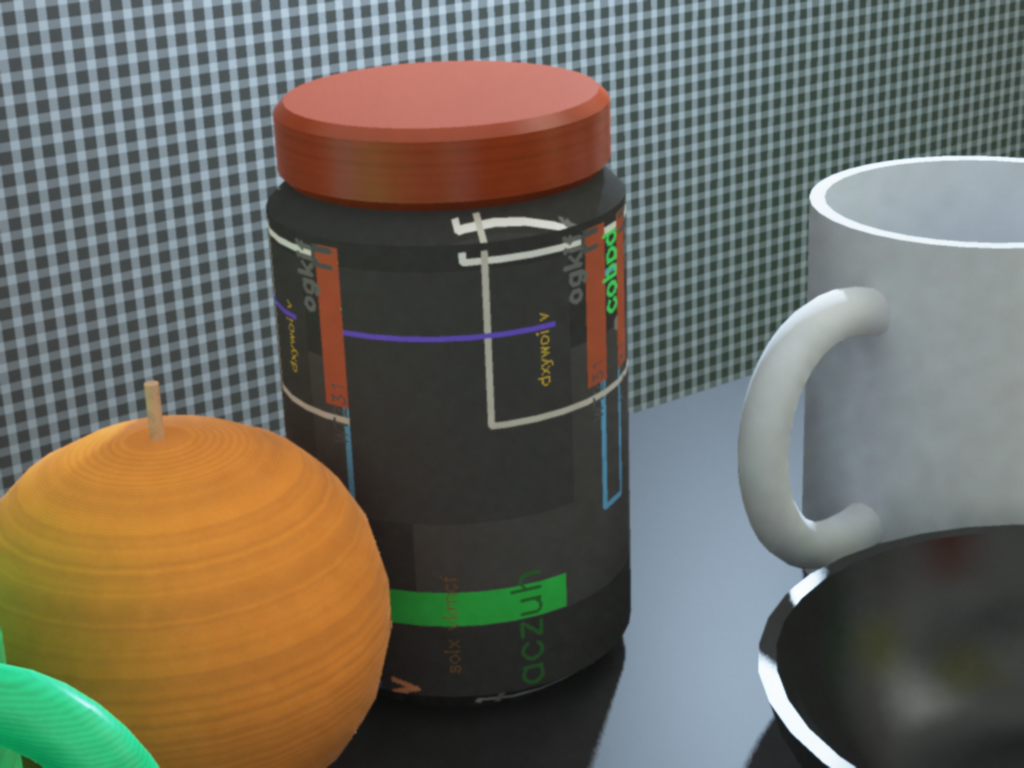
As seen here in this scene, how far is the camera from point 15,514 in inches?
11.98

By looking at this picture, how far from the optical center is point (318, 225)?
1.078ft

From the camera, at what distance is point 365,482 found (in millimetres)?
341

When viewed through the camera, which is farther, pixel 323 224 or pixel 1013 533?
pixel 1013 533

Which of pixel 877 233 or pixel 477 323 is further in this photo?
pixel 877 233

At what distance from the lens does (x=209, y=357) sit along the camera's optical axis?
2.512 ft

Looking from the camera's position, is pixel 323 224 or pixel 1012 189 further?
pixel 1012 189

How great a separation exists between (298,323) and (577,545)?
0.225 ft

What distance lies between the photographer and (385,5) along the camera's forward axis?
2.527 ft

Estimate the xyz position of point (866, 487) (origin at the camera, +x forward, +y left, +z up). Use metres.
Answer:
(0.379, -0.074, -0.022)

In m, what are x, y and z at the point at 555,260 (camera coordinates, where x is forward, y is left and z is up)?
(0.327, -0.008, 0.022)

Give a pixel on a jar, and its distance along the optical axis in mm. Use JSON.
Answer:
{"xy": [464, 358], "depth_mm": 327}

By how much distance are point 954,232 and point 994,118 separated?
0.65 metres

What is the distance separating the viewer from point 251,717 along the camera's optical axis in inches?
11.58

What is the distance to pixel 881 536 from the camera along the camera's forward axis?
380mm

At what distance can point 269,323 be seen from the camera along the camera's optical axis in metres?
0.78

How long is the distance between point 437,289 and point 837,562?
0.09 metres

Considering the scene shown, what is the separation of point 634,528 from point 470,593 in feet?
0.32
